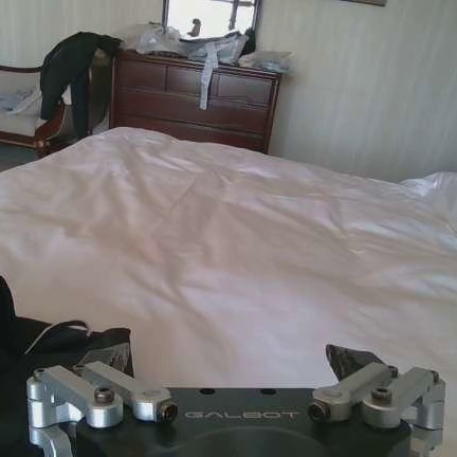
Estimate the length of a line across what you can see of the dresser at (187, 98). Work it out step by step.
True size ≈ 114.4 cm
Edges: (112, 86), (273, 113)
Apparent size = √((273 - 112)² + (113 - 86)²) = 163 px
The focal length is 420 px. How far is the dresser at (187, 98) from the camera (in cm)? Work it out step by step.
Depth = focal length × true size / apparent size = 420 × 114.4 / 163 = 294.8 cm
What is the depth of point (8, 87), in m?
3.34
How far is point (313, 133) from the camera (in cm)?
326.7
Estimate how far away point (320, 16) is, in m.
2.95
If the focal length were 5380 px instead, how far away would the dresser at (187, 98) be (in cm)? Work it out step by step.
Depth = focal length × true size / apparent size = 5380 × 114.4 / 163 = 3775.9 cm
